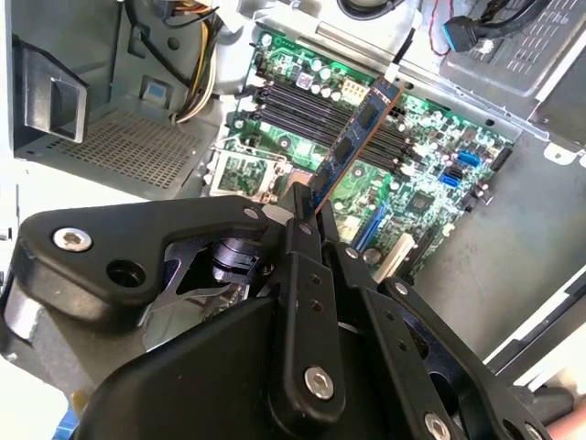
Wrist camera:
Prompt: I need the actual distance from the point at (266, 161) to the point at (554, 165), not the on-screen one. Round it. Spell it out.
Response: twenty-three centimetres

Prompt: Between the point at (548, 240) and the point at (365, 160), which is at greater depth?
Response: the point at (365, 160)

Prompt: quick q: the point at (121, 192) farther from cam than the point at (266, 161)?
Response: no

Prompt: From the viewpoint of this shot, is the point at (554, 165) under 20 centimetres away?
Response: no

